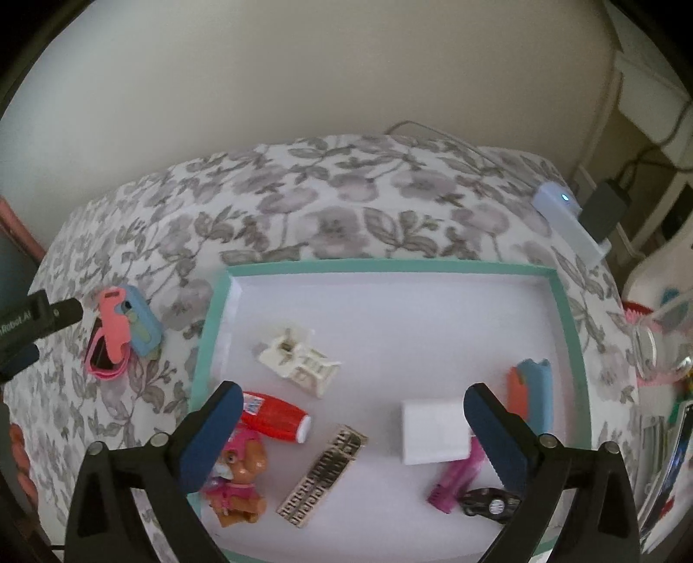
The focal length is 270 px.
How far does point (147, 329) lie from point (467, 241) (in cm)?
32.4

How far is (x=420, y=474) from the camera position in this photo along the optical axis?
15.2 cm

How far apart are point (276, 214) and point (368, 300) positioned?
150 mm

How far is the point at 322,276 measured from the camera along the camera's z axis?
21.7 cm

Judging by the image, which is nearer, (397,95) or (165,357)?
(165,357)

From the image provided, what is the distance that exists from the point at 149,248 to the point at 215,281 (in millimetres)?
156

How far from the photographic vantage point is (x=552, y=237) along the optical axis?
23.8 centimetres

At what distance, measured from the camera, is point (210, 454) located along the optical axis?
0.071 m

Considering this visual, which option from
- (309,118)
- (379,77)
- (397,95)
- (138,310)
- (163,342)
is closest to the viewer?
(138,310)

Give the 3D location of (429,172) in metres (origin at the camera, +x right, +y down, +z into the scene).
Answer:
(0.098, -0.165, 0.292)

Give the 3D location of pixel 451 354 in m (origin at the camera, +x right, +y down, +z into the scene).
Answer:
(0.076, 0.038, 0.190)

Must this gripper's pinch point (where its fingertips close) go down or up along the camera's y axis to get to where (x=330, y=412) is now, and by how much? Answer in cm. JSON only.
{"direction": "down", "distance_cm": 3.9}

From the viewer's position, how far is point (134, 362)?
20.9 cm

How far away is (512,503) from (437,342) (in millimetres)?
134

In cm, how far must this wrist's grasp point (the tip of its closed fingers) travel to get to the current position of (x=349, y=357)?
6.7

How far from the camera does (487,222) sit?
24.9 centimetres

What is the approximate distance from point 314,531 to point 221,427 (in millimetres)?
129

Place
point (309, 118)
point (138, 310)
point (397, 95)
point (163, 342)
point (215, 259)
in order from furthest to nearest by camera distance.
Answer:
point (309, 118) > point (397, 95) > point (215, 259) > point (163, 342) > point (138, 310)

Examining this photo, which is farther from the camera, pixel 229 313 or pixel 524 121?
pixel 524 121

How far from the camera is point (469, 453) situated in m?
0.147

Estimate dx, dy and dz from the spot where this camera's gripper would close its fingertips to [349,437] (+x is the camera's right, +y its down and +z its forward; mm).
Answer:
(-2, 48, 26)

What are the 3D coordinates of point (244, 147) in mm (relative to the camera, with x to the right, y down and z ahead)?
(-180, -269, 369)

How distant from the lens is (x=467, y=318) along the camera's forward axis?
20.1cm

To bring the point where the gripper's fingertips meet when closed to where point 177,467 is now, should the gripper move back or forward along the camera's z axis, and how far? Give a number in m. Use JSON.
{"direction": "back", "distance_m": 0.076}

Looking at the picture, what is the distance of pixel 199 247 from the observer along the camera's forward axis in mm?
269

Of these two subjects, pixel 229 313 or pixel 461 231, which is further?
pixel 461 231

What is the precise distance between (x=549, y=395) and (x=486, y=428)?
92mm
